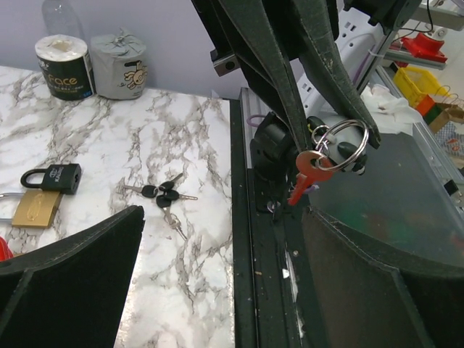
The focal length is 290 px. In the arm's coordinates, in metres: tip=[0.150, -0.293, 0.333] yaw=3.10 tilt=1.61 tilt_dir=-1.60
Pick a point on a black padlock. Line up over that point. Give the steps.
Black padlock: pixel (61, 177)
Where the gripper would land: (188, 347)
Offset right in the picture ≈ -0.242 m
Offset up in the picture ≈ 0.233 m
Picture right, in the arm's axes = (cos(yaw), sin(yaw)) = (cos(3.10), sin(3.10)) = (-0.999, 0.042)
Picture up, in the arm's axes = (-sin(yaw), cos(yaw)) = (-0.042, -0.999)
Move = offset right × picture right + offset up × picture up = -0.242 × (-0.999, 0.042) + 0.233 × (-0.042, -0.999) = (0.232, -0.243) m
Goal = tip + move = (0.150, -0.293) + (0.232, -0.243) = (0.382, -0.536) m
Distance to move = √(0.232² + (-0.243)²) = 0.336 m
Lined up before moving (within 0.02 m)? 0.336 ≥ 0.02, so no
